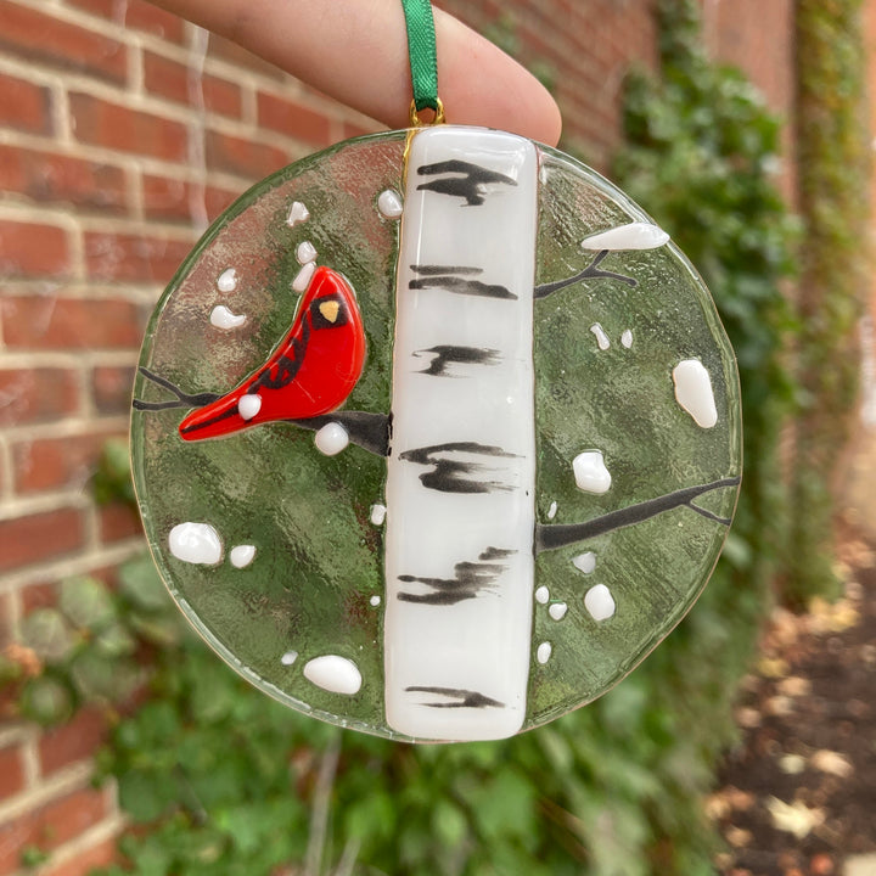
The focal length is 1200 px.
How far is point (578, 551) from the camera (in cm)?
18.5
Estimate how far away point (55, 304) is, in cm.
27.2
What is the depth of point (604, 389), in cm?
18.3
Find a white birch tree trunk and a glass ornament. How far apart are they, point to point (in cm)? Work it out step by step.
White birch tree trunk: pixel (462, 438), depth: about 18.1 cm
Glass ornament: pixel (438, 437), depth: about 18.1 cm
Offset in the image plane: about 0.4 cm
Depth offset = 18.1 - 18.1 = 0.0 cm
Distance = sqrt(offset in the image plane^2 + depth offset^2) = sqrt(0.4^2 + 0.0^2) = 0.4 cm
